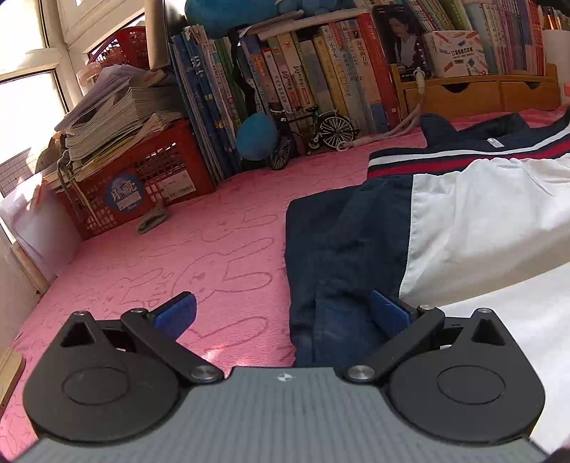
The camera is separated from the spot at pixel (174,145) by 15.9 in.
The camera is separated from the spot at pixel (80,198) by 16.6 in.
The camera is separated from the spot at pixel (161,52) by 13.0 in.
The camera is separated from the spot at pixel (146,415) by 1.6 in.
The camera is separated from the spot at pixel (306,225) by 8.2 in.
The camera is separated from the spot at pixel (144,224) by 15.7 in.
